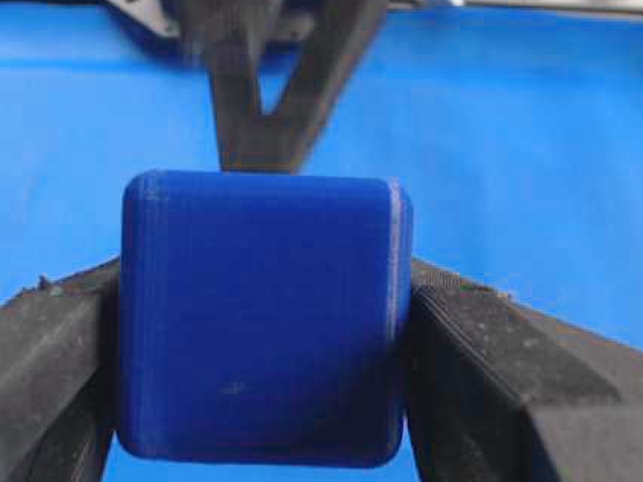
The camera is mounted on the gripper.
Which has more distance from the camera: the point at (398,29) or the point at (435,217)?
The point at (398,29), by depth.
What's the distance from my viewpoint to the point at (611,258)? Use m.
It's 0.529 metres away.
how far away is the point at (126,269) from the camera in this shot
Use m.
0.133 metres or so.
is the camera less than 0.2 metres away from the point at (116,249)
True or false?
False
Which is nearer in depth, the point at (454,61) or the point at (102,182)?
It looks like the point at (102,182) is nearer.
